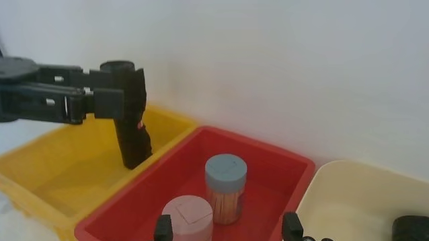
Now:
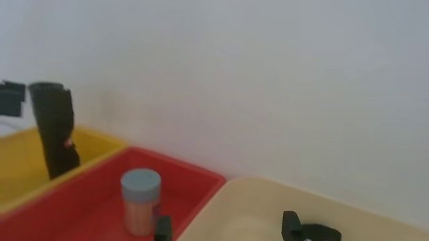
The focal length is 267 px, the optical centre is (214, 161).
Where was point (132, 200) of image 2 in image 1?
[219, 190]
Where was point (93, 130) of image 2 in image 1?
[160, 107]
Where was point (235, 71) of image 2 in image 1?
[336, 35]
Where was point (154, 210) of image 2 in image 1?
[239, 199]
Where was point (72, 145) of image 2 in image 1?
[143, 126]
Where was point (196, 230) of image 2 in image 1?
hidden
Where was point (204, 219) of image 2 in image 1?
[300, 213]
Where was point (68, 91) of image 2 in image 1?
[142, 70]
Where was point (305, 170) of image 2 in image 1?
[417, 154]
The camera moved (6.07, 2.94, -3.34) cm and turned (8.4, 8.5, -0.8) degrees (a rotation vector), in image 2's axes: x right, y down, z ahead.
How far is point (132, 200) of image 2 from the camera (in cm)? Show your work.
Match in image 1: (219, 190)
Lens distortion: small
With the camera's turn undone = (219, 190) rotated by (-8.4, -8.5, 0.8) degrees = (178, 231)
Disparity in x = 178 - 132 = 46 px
Pixels from centre = 178 - 214 = -36 px
Depth = (focal length * move right - pixels from centre * move ahead) / disparity = (267 * 6.07 - (-36) * (-3.34)) / 46 = (1620.69 - 120.24) / 46 = 1500.45 / 46 = 32.6 cm
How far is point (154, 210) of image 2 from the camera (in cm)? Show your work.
Match in image 1: (239, 199)
Lens distortion: small
With the camera's turn undone = (239, 199) rotated by (-8.4, -8.5, 0.8) degrees = (199, 240)
Disparity in x = 199 - 154 = 45 px
Pixels from centre = 199 - 214 = -15 px
Depth = (focal length * move right - pixels from centre * move ahead) / disparity = (267 * 6.07 - (-15) * (-3.34)) / 45 = (1620.69 - 50.1) / 45 = 1570.59 / 45 = 34.9 cm
